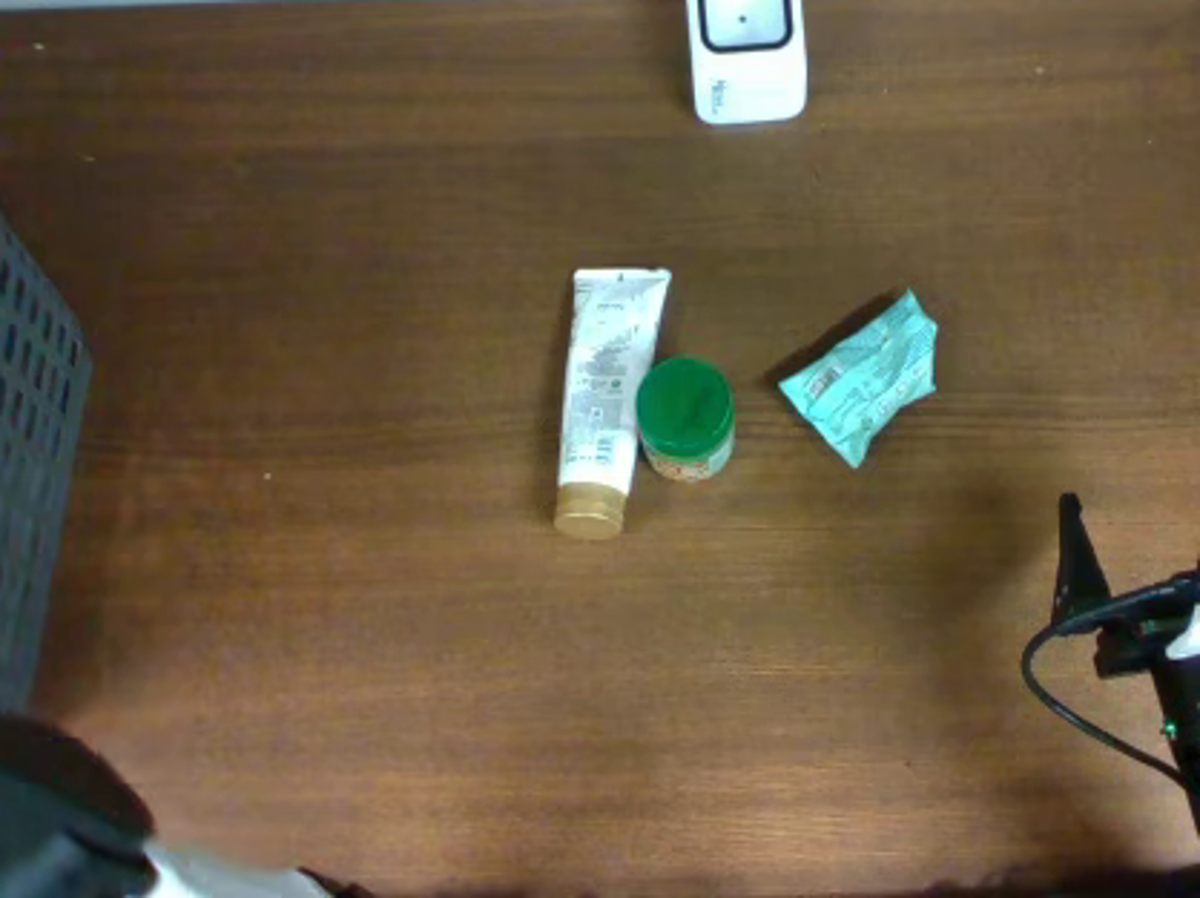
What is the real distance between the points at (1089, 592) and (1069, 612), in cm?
1.6
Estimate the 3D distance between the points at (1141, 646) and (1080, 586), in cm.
4.3
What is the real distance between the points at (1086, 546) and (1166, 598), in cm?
5.1
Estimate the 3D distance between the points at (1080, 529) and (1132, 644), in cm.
7.4
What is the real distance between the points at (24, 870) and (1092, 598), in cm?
50.7
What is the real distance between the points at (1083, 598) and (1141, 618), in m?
0.03
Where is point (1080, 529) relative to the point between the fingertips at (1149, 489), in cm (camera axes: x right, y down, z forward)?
-4.8, 2.0, -2.8
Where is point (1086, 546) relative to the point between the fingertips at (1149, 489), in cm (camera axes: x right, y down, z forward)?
-4.7, 2.9, -3.8
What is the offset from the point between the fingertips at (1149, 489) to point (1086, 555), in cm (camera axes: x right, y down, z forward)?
-4.8, 3.3, -4.2
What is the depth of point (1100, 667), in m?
0.74
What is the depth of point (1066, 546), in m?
0.76
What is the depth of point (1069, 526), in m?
0.75
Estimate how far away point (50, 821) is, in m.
0.46
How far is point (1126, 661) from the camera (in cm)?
72.0
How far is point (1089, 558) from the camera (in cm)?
72.4
